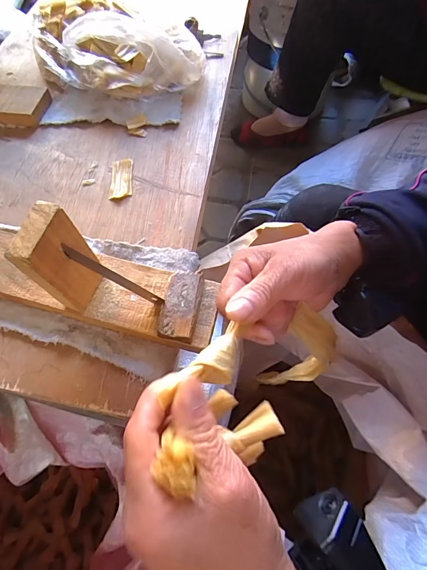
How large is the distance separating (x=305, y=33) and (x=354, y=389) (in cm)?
75.8

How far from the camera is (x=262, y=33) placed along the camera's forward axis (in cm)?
84.5

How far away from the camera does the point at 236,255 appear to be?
27.0cm

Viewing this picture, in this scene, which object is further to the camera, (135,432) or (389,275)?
(389,275)

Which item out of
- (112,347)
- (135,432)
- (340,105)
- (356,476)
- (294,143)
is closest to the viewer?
(135,432)

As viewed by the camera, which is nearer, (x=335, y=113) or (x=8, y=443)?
(x=8, y=443)

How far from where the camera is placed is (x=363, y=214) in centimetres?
30.6

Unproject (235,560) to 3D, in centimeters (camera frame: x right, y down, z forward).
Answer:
(0.8, 12.2, 17.7)

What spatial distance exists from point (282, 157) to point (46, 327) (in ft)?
2.900

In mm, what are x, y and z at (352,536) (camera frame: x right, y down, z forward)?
(74, 134, 217)

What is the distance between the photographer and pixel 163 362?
11.36 inches

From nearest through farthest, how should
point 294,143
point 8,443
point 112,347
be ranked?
point 112,347, point 8,443, point 294,143

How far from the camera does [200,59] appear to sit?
417 mm

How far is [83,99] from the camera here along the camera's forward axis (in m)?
0.422

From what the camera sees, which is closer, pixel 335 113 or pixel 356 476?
pixel 356 476

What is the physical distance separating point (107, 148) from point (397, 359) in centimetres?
41.9

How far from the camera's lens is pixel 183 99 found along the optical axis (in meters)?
0.428

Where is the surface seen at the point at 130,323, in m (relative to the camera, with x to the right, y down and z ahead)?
(-0.069, 0.029, 0.281)

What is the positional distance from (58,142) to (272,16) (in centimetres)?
70.7

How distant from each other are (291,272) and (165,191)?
187mm

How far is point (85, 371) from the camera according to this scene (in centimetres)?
28.6

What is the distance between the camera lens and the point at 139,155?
390 millimetres

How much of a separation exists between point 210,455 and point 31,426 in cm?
28.5
